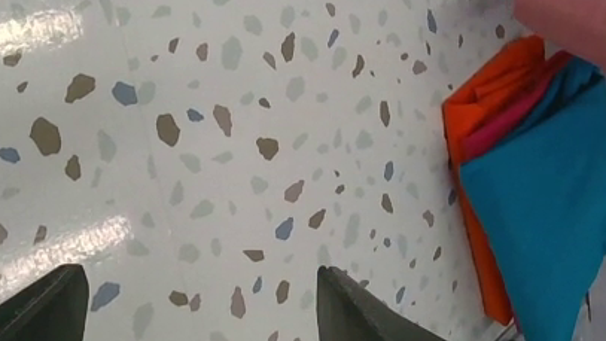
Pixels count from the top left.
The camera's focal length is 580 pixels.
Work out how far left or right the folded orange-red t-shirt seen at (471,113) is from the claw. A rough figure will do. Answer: 22 cm to the right
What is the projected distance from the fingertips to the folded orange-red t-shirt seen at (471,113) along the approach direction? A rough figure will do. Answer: 29 cm
